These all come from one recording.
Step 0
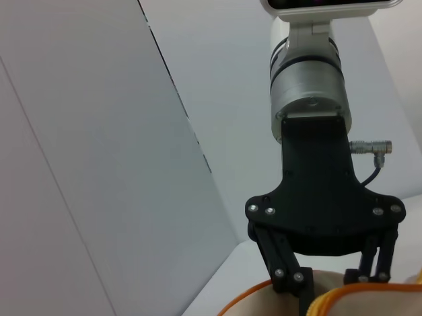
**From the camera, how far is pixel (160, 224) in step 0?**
About 67 centimeters

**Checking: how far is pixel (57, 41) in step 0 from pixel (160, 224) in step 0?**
About 33 centimeters

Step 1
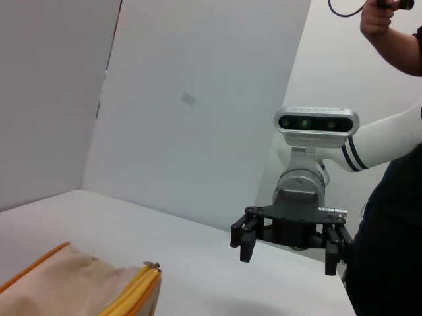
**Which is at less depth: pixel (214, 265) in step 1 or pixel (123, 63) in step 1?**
Pixel (214, 265) in step 1

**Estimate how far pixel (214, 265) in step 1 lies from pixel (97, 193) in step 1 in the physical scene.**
About 36 centimeters

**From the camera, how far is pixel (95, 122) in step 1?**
About 89 centimeters

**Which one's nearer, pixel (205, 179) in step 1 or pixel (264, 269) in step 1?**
Pixel (264, 269) in step 1

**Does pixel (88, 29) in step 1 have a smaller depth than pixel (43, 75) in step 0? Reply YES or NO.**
NO

